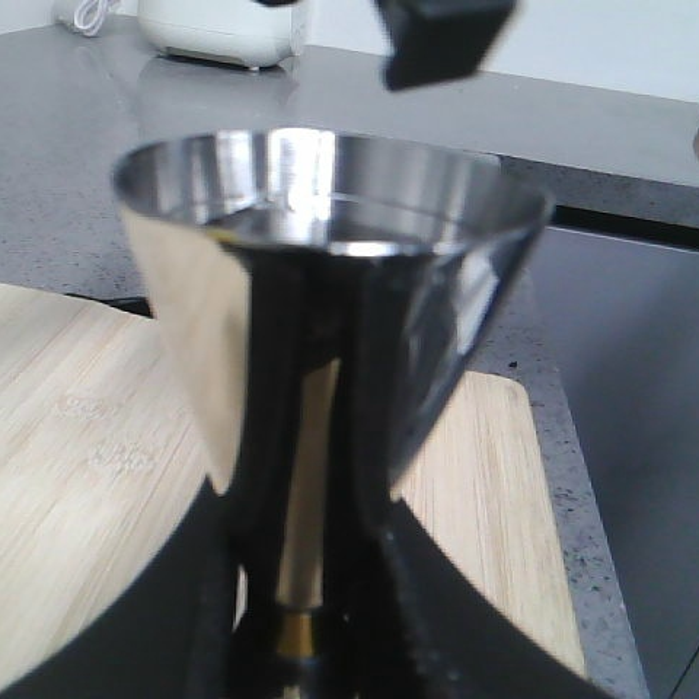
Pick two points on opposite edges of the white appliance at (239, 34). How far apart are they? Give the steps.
True size ≈ 20.7 cm
Edges: (144, 34), (305, 34)
Size in the image = 305 - 144 = 161 px
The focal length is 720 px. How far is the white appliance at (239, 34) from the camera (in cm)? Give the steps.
Distance = focal length · true size / size in the image = 720 · 20.7 / 161 = 92.6 cm
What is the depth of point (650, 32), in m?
1.049
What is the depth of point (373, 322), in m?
0.066
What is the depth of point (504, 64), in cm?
116.0
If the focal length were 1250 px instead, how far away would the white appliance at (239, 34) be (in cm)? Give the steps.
Distance = focal length · true size / size in the image = 1250 · 20.7 / 161 = 160.7 cm
